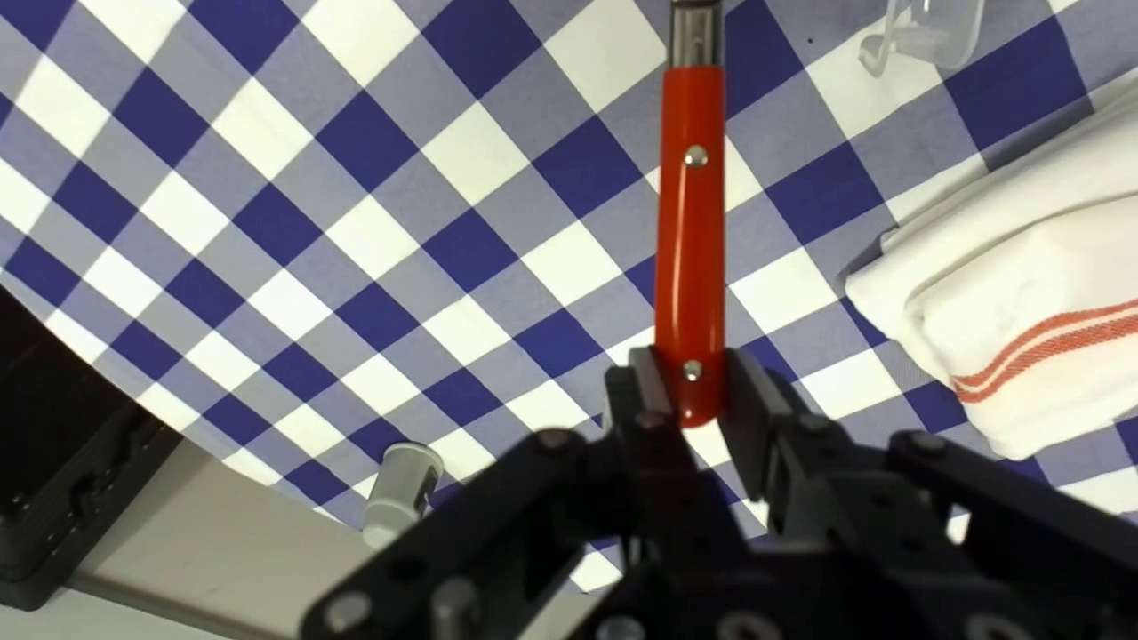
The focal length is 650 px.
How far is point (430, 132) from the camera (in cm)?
33.9
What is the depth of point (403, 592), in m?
0.085
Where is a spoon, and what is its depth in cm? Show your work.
Pixel: (691, 222)
Endpoints: (658, 214), (725, 214)
Apparent size = 725 - 658 = 67 px
True size ≈ 1.6 cm
Depth = focal length * true size / apparent size = 650 * 1.6 / 67 = 15.5 cm
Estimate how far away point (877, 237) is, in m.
0.333
